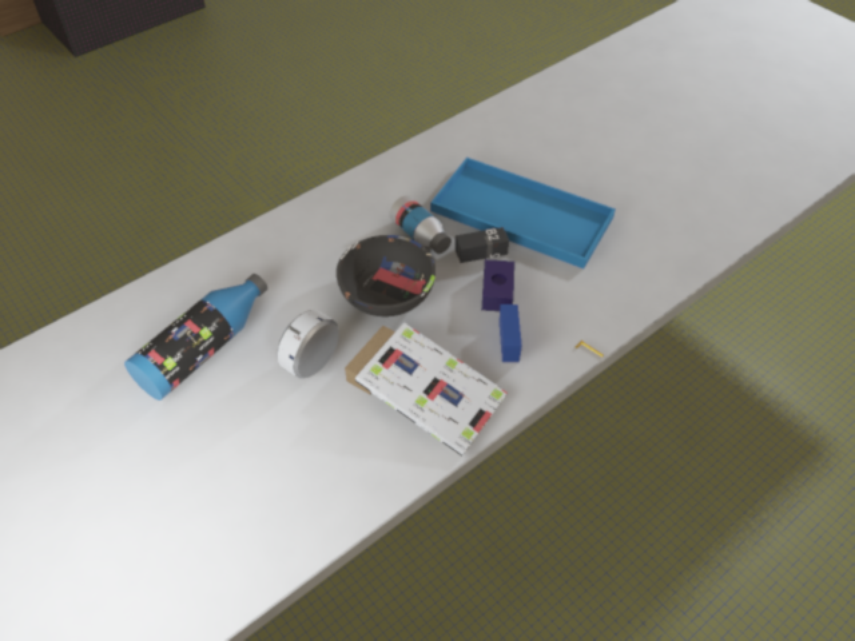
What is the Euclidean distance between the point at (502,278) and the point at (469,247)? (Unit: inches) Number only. 2.8
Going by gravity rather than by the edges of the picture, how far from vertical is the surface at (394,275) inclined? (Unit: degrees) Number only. 89
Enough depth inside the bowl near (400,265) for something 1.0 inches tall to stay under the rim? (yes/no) yes
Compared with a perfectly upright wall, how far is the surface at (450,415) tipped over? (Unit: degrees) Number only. 78
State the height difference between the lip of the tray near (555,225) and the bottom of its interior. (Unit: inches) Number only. 0.6
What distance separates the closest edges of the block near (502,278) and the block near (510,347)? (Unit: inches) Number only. 0.6
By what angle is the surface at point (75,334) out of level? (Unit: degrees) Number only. 0
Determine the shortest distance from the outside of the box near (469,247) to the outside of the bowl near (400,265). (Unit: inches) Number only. 2.0
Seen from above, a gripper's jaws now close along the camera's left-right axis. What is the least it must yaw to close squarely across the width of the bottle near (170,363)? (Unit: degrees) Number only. 37
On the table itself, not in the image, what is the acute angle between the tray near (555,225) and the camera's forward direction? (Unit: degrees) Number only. 61
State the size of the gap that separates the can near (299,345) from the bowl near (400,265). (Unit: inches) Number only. 1.7
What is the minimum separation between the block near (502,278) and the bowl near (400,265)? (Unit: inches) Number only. 2.6
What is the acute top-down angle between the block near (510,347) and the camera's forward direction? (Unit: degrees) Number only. 0
